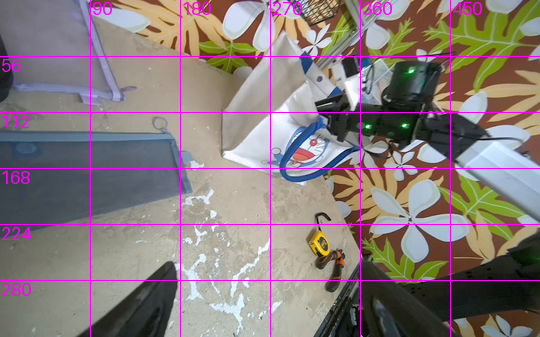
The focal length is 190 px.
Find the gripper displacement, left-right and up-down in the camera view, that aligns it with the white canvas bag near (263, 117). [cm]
1.1 cm to the left, 0.0 cm up
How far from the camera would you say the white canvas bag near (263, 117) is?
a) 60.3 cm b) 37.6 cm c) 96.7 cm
b) 37.6 cm
